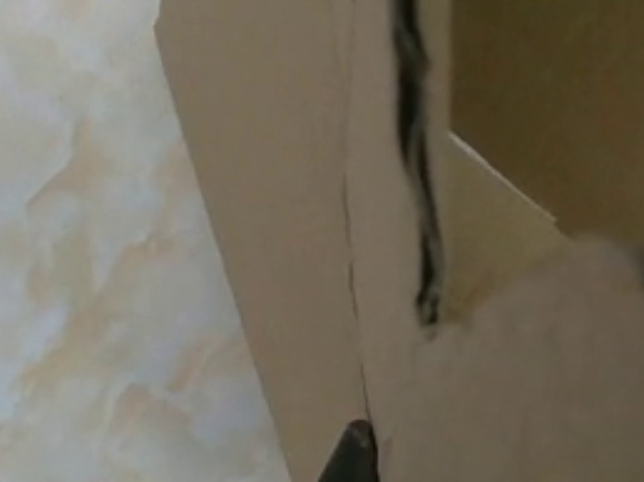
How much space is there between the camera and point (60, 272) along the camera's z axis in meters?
0.275

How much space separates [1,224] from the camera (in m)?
0.277

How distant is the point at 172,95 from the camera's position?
0.284 m

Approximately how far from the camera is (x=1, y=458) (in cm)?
26.4

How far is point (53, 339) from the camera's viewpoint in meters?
0.271

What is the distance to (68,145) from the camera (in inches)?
11.12

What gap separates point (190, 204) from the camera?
28.0 cm

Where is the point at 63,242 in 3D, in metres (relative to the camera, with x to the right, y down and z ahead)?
(-0.065, 0.001, 0.277)

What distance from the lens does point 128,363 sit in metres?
0.270

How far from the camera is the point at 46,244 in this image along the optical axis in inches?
10.88
